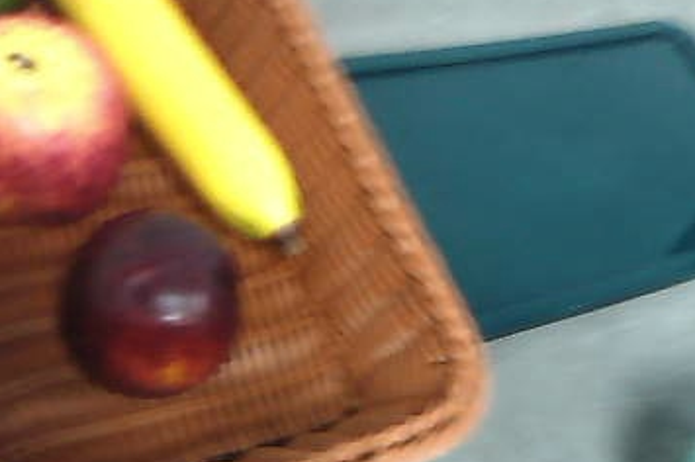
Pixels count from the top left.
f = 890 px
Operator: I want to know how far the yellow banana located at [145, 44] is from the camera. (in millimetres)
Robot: 350 mm
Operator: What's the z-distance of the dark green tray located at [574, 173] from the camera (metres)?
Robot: 0.472 m
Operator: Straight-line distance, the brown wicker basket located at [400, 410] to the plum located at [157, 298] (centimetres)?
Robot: 9.4 cm
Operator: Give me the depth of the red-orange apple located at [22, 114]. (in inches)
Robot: 11.7 in
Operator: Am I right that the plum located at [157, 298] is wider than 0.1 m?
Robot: no
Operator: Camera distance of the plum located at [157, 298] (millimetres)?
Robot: 292 mm
